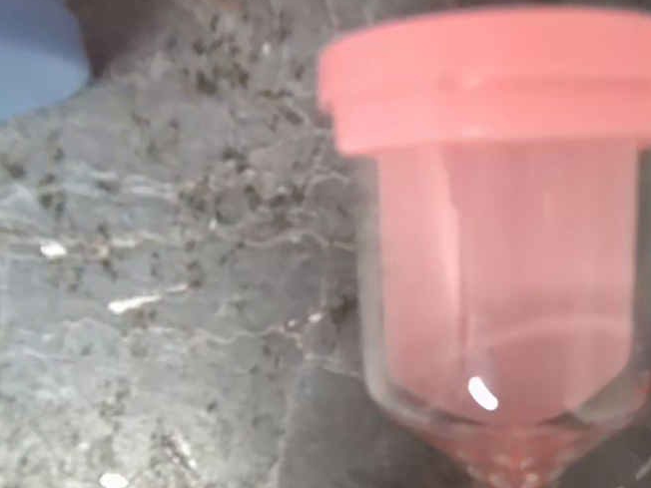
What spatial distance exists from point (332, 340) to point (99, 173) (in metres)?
0.039

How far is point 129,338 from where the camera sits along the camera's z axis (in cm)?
11.0

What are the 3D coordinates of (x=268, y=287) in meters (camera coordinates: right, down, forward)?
(-0.007, 0.006, 0.106)

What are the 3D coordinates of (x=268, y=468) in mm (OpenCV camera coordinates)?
(-8, 33, 109)

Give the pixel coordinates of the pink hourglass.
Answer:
(507, 286)

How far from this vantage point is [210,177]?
10.6cm

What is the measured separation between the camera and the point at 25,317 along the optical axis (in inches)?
4.39

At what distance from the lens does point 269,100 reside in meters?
0.103

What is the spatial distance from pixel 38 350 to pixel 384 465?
0.052 m

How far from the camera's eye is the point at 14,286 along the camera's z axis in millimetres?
111

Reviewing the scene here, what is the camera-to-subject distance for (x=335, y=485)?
0.352 feet

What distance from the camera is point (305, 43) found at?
0.102 meters

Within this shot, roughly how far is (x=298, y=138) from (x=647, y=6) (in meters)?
0.055

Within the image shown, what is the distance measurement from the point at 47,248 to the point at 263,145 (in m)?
0.033

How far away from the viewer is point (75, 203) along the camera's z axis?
10.9 centimetres
